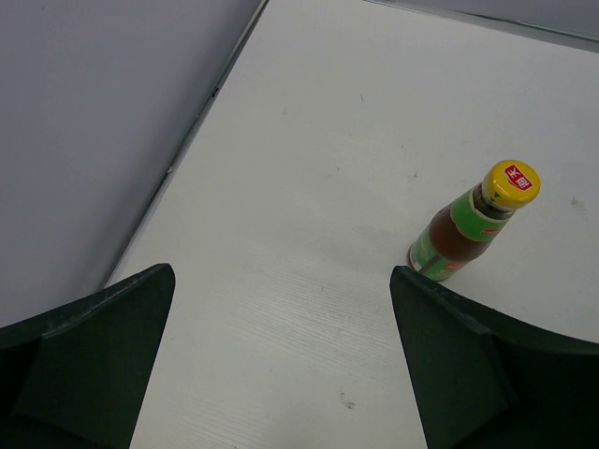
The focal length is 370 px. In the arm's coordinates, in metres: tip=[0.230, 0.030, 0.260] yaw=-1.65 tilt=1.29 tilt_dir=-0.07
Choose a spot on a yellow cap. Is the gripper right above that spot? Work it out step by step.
Yellow cap: at (512, 184)
Where the gripper would land: (297, 341)
Gap right in the image ~ 0.140 m
Gap up in the image ~ 0.075 m
Image right, in the arm's axes = (cos(yaw), sin(yaw)) = (cos(-1.65), sin(-1.65)) = (-0.079, -0.997)
Image up, in the arm's axes = (-sin(yaw), cos(yaw)) = (0.997, -0.079)
Move = gap right * image right + gap up * image up = 0.140 * (-0.079, -0.997) + 0.075 * (0.997, -0.079) = (0.064, -0.146) m
New position = tip + move = (0.230, 0.030) + (0.064, -0.146) = (0.294, -0.116) m
Distance to move = sqrt(0.064**2 + (-0.146)**2) = 0.159 m
Lined up (within 0.02 m)? 0.159 >= 0.02, so no
